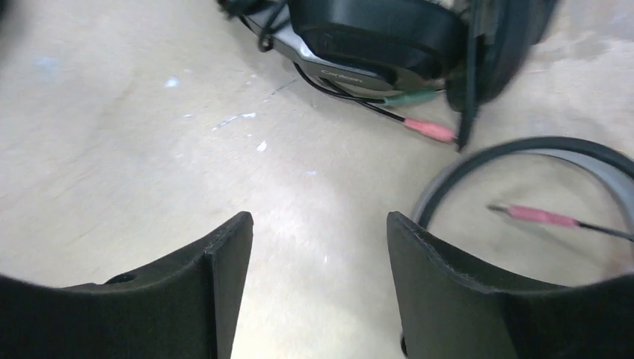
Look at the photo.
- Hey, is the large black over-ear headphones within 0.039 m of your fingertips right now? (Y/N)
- N
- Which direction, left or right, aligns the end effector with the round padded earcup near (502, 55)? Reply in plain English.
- It's right for the round padded earcup near (502, 55).
